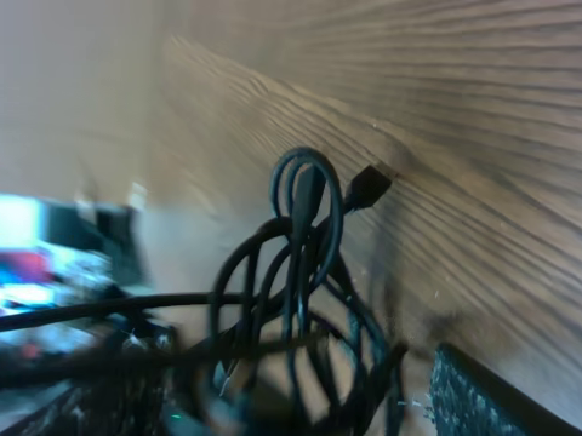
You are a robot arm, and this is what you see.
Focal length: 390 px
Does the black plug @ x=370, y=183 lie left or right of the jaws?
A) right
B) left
A
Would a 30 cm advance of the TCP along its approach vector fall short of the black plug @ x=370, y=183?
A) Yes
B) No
B
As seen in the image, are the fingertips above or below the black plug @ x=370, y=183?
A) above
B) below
B
